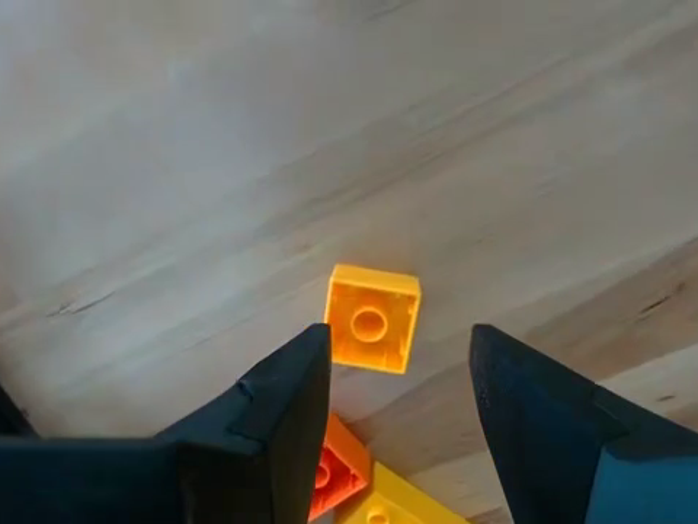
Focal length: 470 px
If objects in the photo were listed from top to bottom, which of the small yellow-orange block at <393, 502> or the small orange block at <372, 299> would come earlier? the small orange block
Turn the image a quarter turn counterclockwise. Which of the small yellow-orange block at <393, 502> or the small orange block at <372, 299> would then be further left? the small orange block
